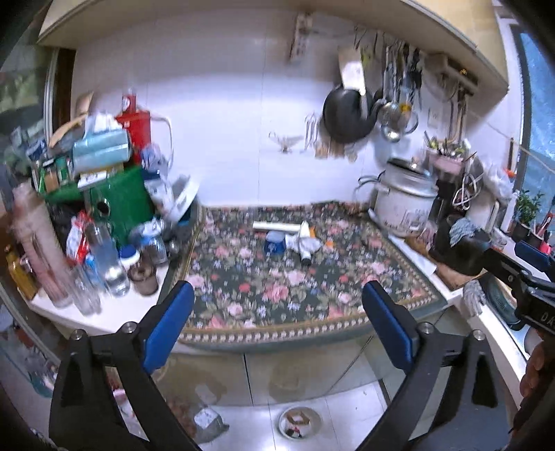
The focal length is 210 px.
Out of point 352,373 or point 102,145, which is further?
point 352,373

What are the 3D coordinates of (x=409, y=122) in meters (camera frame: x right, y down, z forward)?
(0.539, -0.414, 0.683)

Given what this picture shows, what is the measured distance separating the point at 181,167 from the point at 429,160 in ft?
3.50

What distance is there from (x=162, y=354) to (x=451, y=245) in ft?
2.49

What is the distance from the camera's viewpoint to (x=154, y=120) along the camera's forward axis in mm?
616

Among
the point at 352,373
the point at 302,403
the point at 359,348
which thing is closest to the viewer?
the point at 359,348

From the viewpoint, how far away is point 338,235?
2.442 feet

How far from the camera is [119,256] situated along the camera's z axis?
421 millimetres

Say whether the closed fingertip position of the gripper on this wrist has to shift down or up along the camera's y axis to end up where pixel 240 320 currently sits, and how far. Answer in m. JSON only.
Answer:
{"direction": "down", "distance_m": 0.167}

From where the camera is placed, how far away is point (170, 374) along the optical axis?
18.29 inches

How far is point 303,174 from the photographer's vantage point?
2.670 feet

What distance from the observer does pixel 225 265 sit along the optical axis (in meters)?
0.56

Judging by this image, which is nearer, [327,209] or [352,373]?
[352,373]

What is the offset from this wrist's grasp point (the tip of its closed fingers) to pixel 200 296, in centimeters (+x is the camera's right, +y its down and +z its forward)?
(-18.1, 13.5, 32.8)

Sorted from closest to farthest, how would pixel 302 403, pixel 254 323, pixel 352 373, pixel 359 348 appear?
pixel 254 323, pixel 359 348, pixel 352 373, pixel 302 403

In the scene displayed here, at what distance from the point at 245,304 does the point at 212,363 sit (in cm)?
19.0

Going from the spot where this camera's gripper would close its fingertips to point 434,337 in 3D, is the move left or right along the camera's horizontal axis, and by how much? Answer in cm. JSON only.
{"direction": "right", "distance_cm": 6.1}

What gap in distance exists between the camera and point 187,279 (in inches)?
19.62

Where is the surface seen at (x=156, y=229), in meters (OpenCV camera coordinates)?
(-0.358, 0.018, 0.555)

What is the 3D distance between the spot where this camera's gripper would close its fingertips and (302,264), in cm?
46.8

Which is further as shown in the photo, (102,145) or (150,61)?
(150,61)

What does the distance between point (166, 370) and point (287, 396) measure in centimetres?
51.8

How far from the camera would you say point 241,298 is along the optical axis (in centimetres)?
46.5

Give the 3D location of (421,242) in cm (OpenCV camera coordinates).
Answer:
(54.6, 7.0, 67.5)

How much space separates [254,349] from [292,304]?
138 mm

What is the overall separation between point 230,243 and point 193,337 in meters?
0.34

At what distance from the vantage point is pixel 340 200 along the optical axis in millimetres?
892
